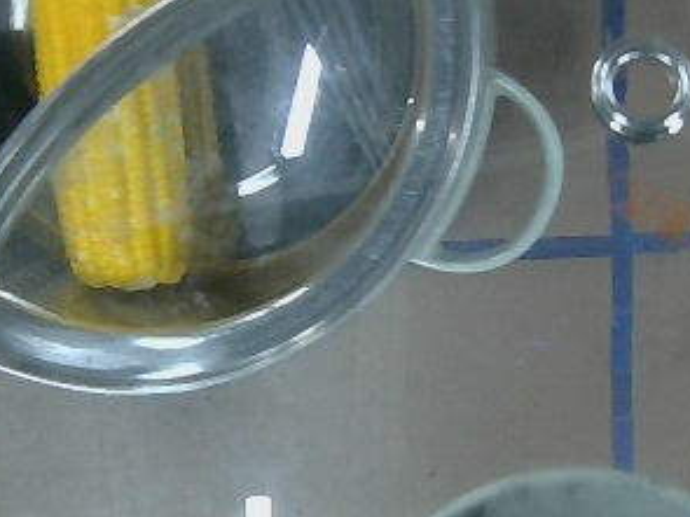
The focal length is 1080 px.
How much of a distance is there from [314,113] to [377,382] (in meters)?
0.17

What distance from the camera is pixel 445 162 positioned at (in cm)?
36.2

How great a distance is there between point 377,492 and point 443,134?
228 millimetres

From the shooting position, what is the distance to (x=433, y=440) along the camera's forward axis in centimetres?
51.8

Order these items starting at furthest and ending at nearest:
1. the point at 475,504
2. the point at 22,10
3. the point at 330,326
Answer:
the point at 22,10, the point at 330,326, the point at 475,504

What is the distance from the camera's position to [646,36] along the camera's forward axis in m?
0.46

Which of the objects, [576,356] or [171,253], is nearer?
[171,253]

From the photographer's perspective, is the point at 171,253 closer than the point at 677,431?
Yes

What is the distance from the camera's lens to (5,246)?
208 millimetres

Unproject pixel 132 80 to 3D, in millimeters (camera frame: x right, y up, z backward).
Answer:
(-38, 32, -206)

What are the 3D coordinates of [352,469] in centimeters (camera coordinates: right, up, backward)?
(0.4, -10.2, -52.6)

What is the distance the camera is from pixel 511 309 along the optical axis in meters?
0.50

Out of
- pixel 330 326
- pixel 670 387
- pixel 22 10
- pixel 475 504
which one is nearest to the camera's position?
pixel 475 504

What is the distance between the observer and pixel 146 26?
20.1cm

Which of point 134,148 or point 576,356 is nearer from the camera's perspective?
point 134,148

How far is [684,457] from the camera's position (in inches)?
19.78

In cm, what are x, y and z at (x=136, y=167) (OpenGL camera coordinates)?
(-7.0, 3.1, -38.5)

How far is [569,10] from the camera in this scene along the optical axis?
469 mm

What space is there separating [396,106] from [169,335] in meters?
0.11

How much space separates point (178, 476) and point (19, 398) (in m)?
0.08

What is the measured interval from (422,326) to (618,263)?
0.317 feet

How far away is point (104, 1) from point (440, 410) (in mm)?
235

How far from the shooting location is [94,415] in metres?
0.54
